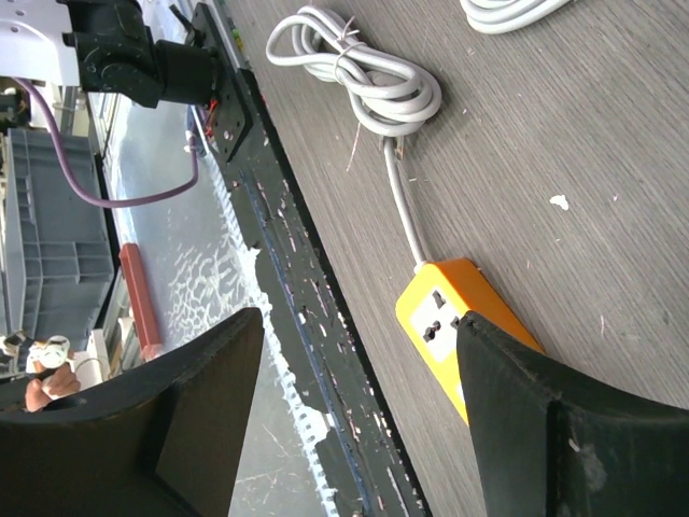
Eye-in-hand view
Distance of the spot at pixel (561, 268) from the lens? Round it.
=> approximately 23 cm
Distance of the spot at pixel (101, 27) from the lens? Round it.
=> approximately 44 cm
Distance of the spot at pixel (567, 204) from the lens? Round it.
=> approximately 23 cm
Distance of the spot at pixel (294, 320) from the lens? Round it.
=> approximately 44 cm
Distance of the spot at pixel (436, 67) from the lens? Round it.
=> approximately 29 cm
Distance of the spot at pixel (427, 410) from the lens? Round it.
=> approximately 32 cm
